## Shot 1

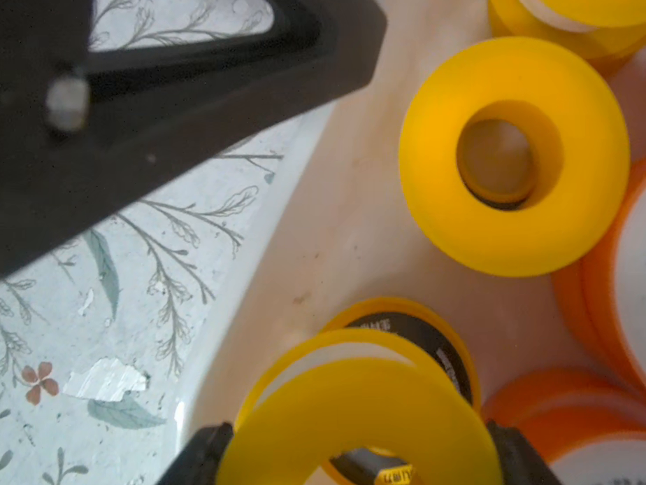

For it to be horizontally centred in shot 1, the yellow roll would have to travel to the left.
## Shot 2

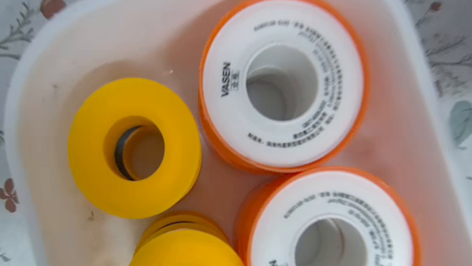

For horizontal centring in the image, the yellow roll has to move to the right.
